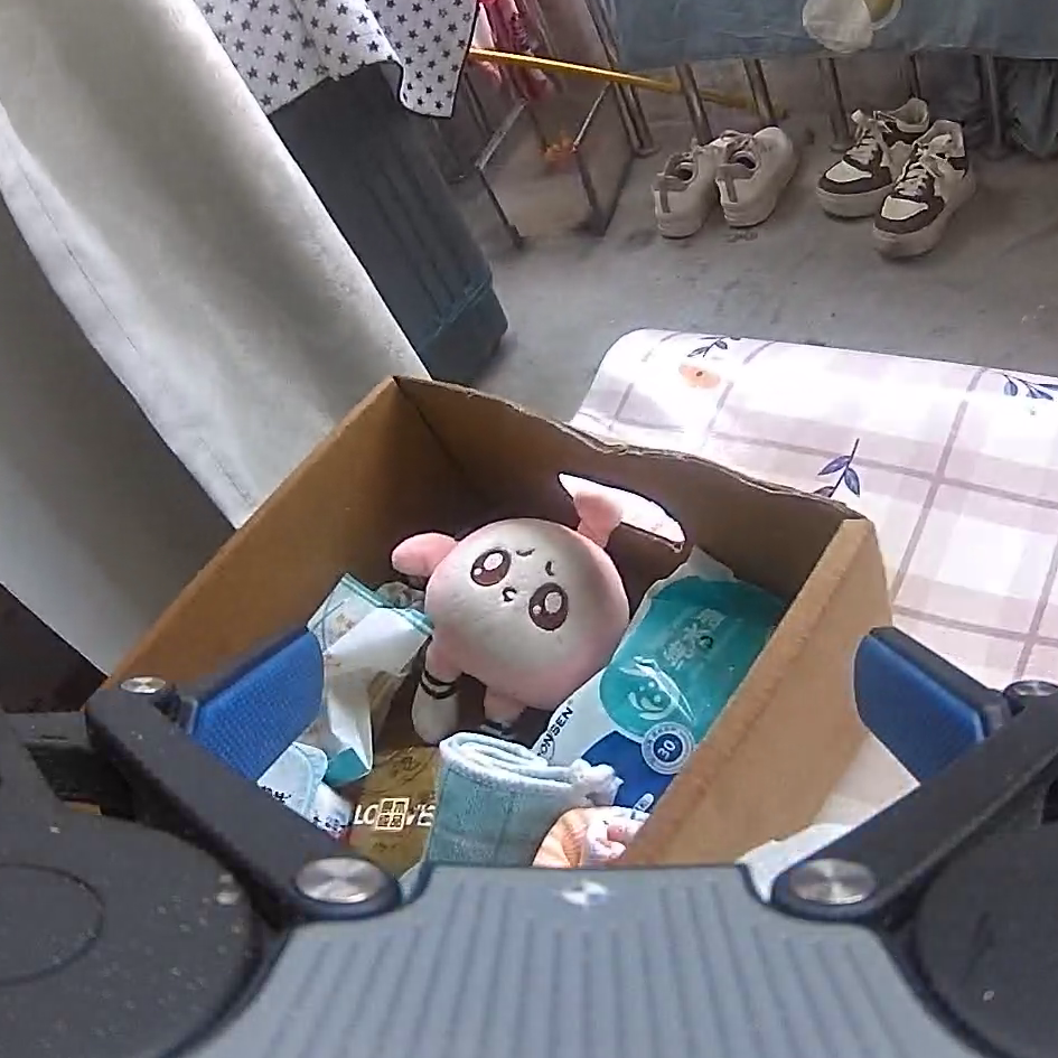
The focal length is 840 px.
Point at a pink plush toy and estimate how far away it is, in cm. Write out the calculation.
Position in the image: (526, 604)
Edge pixels: (495, 523), (537, 707)
Size in the image = sqrt((537 - 495)^2 + (707 - 523)^2) = 189 px
Real size: about 9.0 cm
Distance from the camera = focal length * real size / size in the image = 840 * 9.0 / 189 = 40.0 cm
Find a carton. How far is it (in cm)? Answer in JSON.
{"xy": [427, 457], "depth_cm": 48.5}
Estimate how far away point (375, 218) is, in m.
1.110
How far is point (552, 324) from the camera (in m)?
1.401
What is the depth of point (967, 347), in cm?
103.1
